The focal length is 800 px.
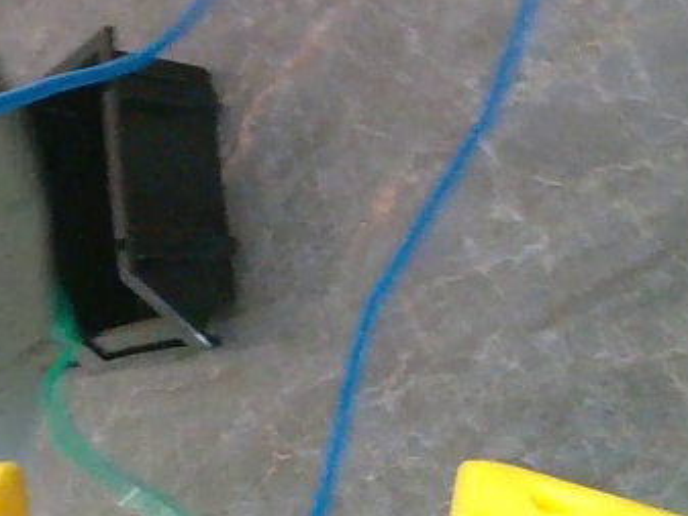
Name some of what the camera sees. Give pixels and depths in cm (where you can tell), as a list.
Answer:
- blue wire (458, 156)
- black block (168, 207): 43.0 cm
- grey bench (678, 227): 29.8 cm

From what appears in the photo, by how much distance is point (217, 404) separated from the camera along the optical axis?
0.47 m

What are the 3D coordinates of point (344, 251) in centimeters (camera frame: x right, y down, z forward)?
(-0.1, -0.4, 40.7)

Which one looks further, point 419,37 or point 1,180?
point 419,37

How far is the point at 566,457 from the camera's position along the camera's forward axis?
0.33 metres

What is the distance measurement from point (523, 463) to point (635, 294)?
0.08m

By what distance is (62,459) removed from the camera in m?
0.60

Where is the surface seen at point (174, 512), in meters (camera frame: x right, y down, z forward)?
(-0.107, 0.160, 0.502)

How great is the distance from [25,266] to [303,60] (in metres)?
0.30

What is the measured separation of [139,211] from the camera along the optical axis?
1.353 feet

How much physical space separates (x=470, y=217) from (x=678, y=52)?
104 mm

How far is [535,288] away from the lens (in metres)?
0.34

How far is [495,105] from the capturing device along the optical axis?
348mm

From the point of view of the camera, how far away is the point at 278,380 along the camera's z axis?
438 mm

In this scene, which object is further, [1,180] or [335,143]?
[335,143]

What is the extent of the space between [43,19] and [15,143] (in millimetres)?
564

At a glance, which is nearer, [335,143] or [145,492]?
[335,143]

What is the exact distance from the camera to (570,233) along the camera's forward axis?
0.33 meters
